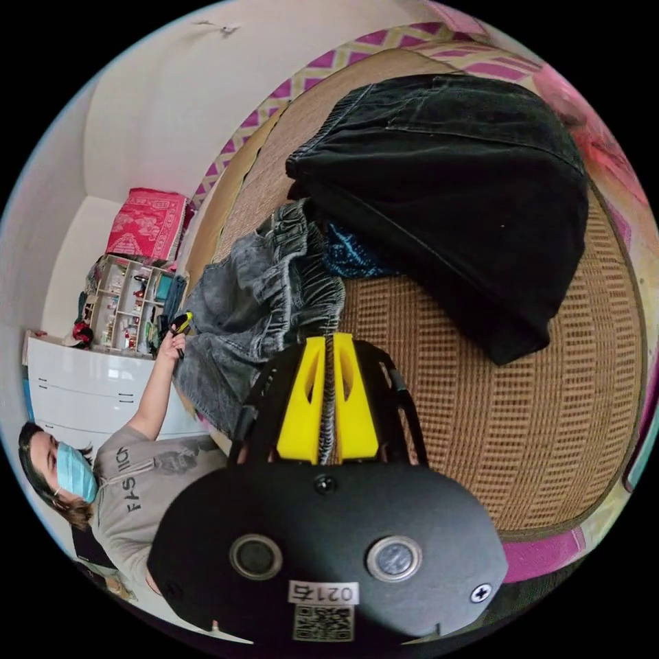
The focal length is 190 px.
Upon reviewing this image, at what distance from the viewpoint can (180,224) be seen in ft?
7.049

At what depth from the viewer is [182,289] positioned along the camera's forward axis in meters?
1.034

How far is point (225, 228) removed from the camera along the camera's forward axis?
2.433 feet

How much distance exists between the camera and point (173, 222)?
6.760 feet

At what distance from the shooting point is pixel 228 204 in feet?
2.774

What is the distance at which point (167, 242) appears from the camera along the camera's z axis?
2083mm

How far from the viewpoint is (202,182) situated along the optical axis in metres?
1.901
